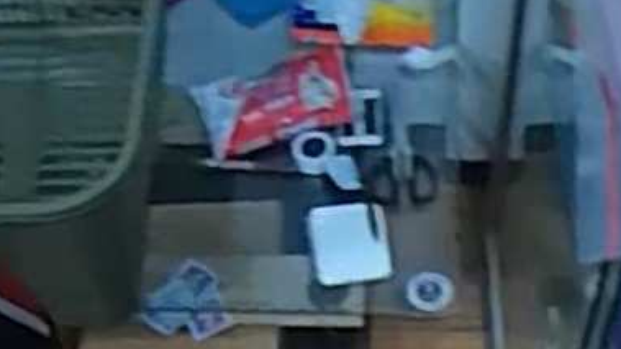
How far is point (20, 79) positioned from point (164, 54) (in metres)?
0.204

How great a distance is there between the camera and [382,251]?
1.402 meters

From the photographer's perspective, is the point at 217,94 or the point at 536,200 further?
the point at 536,200

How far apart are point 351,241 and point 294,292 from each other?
6.68 inches

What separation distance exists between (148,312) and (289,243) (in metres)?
0.212

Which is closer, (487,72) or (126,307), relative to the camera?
(126,307)

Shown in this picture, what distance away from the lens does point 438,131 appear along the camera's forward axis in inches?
73.78

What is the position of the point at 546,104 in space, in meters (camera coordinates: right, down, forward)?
(0.341, -0.102, 1.767)

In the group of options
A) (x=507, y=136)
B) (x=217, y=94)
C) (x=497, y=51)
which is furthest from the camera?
(x=507, y=136)

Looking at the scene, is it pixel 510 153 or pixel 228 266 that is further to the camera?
pixel 510 153

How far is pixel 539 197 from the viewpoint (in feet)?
6.490

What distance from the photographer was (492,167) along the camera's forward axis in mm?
1875

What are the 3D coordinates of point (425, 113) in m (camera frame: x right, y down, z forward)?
(0.172, -0.091, 1.838)

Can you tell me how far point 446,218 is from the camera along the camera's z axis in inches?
71.75

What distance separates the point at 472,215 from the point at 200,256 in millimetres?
457

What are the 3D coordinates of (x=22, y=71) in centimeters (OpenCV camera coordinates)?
(-37.9, -13.6, 164.6)

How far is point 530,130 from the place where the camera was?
6.161 ft

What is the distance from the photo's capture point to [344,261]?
139.2cm

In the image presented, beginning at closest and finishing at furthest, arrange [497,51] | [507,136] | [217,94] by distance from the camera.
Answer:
[217,94] → [497,51] → [507,136]

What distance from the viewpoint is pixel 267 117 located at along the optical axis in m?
1.502

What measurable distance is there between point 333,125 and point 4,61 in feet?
1.487

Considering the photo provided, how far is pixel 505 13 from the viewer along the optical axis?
1.576 m

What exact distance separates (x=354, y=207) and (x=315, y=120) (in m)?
0.151
